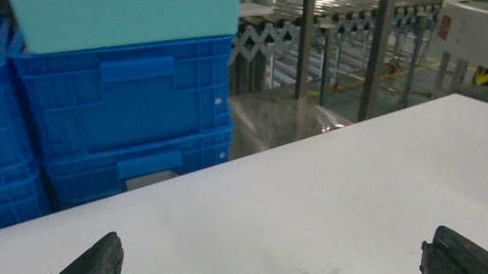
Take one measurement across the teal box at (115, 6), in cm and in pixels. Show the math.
True size: about 30.3 cm
Edges: (11, 6), (240, 6)
Size in the image = 240 - 11 = 229 px
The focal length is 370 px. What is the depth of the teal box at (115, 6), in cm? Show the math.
Distance from the camera = focal length * true size / size in the image = 370 * 30.3 / 229 = 49.0 cm
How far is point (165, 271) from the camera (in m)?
0.428
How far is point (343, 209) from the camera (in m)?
0.544
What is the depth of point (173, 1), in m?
0.511
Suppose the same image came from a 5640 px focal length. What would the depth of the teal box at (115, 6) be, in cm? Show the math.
Distance from the camera = focal length * true size / size in the image = 5640 * 30.3 / 229 = 746.3 cm
